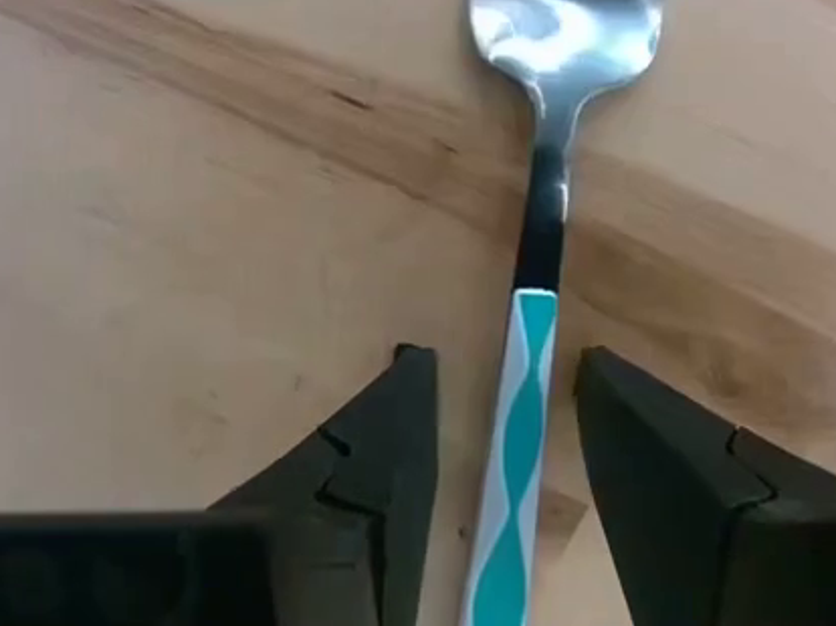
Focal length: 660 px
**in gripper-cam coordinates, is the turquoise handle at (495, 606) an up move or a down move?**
down

